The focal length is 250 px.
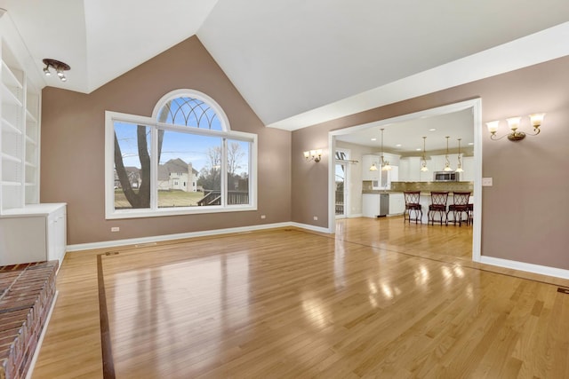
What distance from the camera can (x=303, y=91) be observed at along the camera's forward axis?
5023 millimetres

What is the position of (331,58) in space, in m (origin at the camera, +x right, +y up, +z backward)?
(0.77, 2.18, -4.08)

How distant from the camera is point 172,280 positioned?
9.80 feet

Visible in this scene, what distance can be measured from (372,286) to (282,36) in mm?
4094

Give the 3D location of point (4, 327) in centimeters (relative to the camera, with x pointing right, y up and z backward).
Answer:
(-157, -77, -138)

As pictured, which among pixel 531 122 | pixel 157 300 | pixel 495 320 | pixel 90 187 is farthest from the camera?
pixel 90 187

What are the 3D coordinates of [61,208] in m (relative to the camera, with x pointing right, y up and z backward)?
(-3.21, -0.27, -3.55)

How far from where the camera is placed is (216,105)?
583 centimetres

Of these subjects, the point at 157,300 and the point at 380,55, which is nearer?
the point at 157,300

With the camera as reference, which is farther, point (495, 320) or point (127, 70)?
point (127, 70)

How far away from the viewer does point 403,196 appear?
1008 centimetres

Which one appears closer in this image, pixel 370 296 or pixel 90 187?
pixel 370 296

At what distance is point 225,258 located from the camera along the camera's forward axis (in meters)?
3.92

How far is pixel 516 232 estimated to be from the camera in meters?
3.42

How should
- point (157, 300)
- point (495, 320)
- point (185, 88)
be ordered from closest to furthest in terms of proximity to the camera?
point (495, 320) < point (157, 300) < point (185, 88)

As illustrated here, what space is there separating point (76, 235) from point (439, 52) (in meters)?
6.29

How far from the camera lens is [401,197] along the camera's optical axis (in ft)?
33.1

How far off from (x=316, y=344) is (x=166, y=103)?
527cm

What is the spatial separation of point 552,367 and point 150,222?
5.60m

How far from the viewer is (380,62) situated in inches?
145

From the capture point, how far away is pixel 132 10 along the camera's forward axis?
3143 millimetres

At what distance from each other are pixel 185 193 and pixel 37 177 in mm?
2402

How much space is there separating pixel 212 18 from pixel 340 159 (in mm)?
5986
